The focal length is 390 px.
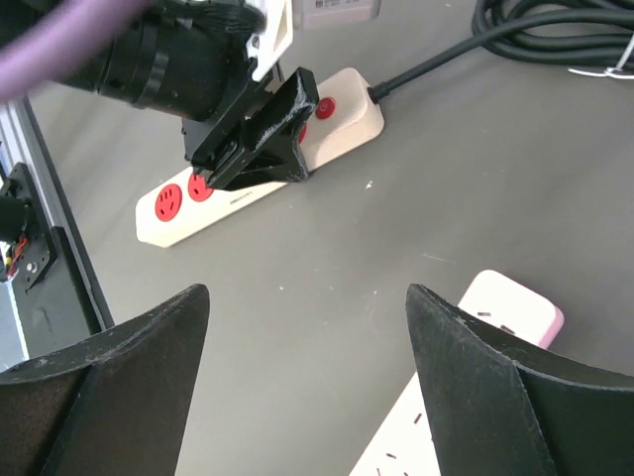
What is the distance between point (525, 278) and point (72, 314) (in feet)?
1.550

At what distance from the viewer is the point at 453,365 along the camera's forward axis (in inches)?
3.99

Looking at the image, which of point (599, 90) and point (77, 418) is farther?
point (599, 90)

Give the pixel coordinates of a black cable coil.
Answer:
(555,30)

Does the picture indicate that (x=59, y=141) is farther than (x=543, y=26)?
Yes

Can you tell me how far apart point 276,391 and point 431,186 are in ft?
0.629

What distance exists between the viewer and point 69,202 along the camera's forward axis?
50.2 centimetres

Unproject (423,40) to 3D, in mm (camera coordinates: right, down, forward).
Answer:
(77, -146, 280)

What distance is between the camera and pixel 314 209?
1.008 feet

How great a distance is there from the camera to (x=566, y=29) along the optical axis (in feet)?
0.764

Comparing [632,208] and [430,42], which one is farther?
[430,42]

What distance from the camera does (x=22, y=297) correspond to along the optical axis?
0.513 meters

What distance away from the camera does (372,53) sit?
0.983ft

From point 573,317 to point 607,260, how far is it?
0.036 metres

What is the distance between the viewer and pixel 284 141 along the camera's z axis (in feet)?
0.808

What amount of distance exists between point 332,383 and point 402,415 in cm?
6.9

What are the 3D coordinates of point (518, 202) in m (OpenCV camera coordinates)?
(0.122, -0.023, 0.233)

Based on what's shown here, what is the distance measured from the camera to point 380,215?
27.8cm
